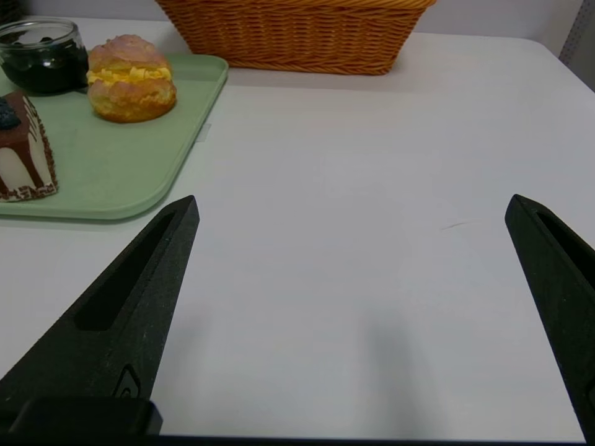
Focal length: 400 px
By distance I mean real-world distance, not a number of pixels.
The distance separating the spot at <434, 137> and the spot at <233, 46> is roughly 10 inches.
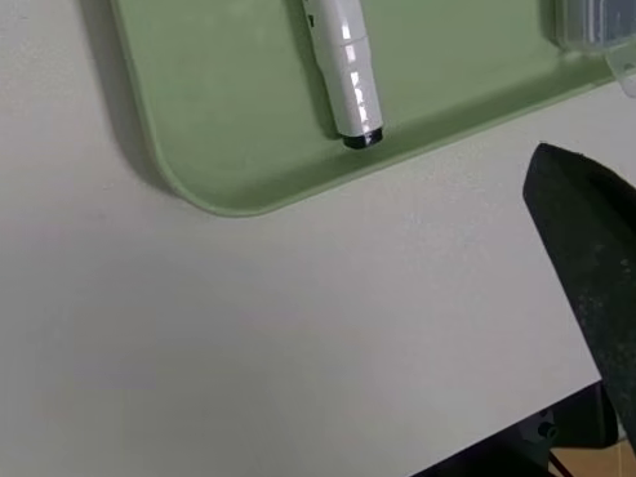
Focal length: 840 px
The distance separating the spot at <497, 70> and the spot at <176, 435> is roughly 7 inches.
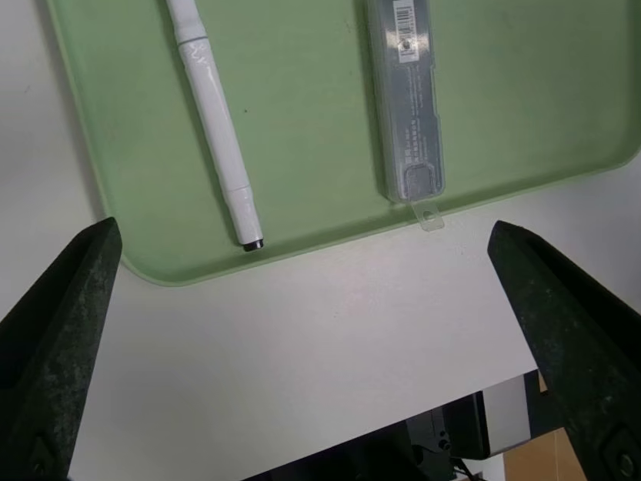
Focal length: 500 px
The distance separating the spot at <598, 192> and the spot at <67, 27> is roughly 15 inches.
